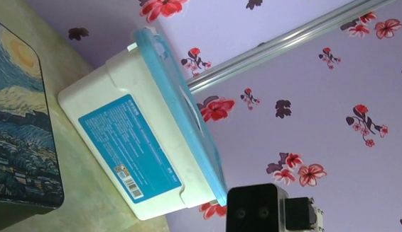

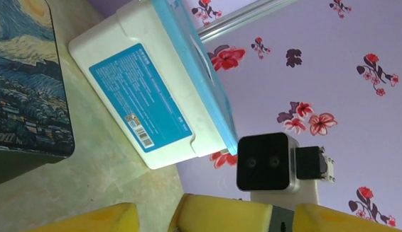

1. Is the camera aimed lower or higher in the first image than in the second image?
higher
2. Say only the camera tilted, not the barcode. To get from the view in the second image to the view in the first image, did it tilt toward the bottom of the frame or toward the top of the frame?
toward the top of the frame
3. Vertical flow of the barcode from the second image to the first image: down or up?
down
